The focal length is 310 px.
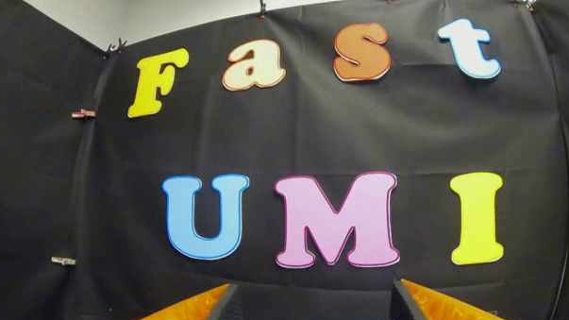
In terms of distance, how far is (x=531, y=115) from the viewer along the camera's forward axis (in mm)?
707

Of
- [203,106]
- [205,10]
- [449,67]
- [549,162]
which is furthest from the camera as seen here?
[205,10]

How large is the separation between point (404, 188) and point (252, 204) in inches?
17.53

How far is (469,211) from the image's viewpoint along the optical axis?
709 millimetres

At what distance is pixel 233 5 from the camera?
1363 mm

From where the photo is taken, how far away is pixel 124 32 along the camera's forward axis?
1605 millimetres

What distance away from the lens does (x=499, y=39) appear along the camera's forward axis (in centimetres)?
79.8

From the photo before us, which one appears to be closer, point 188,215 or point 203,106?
point 188,215

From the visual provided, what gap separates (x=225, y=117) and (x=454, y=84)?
75.9 cm

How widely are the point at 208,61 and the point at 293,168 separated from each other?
62.0 centimetres

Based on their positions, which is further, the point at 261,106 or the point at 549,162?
the point at 261,106

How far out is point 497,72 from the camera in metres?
0.775

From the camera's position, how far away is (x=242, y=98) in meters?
1.036

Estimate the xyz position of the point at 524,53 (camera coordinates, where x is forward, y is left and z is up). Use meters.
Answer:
(0.756, -0.803, 0.421)

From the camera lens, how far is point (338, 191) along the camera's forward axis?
0.854 metres

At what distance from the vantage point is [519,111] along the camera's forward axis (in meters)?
0.725

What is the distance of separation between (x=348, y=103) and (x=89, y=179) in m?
1.111

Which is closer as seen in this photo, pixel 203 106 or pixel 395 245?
pixel 395 245

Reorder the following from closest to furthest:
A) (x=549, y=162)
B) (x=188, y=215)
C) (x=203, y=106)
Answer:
(x=549, y=162), (x=188, y=215), (x=203, y=106)

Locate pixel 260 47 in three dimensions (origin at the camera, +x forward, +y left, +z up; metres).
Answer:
(1.084, 0.096, 0.479)

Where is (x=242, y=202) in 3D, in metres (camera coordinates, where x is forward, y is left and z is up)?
(0.930, 0.128, -0.148)

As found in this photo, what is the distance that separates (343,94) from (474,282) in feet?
2.443

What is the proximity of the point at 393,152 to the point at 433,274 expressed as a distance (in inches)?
16.01
